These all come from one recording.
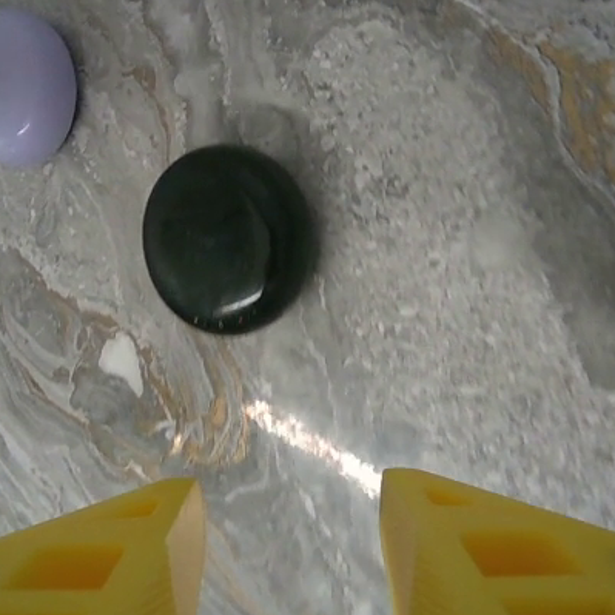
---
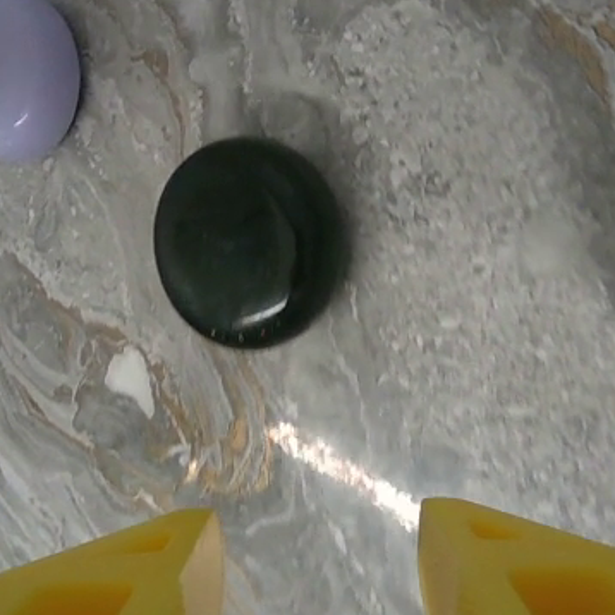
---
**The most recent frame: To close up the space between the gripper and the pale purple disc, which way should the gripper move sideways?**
Left.

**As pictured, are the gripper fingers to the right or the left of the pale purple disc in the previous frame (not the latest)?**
Right.

